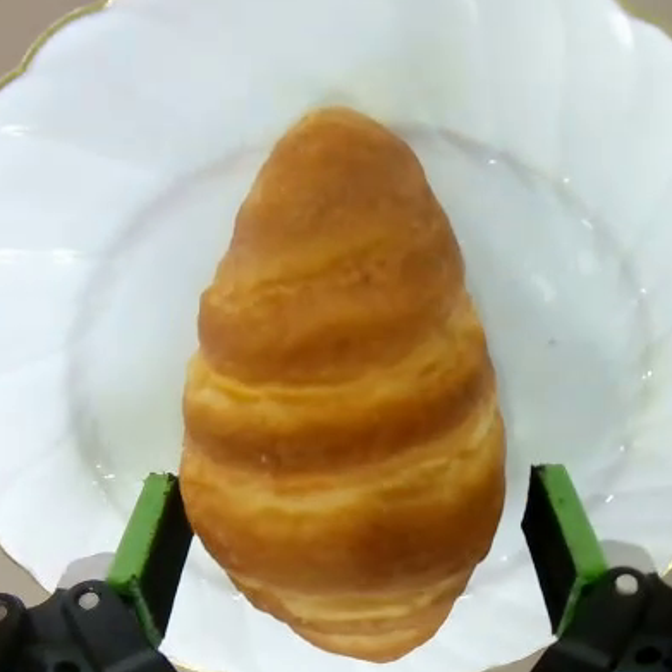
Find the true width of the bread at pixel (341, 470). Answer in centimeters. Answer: approximately 5.8 centimeters
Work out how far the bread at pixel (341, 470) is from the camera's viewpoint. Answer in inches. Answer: approximately 4.0 inches
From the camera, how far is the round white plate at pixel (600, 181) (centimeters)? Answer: approximately 11.1 centimeters
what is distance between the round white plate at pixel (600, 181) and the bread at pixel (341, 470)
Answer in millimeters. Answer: approximately 73 millimeters
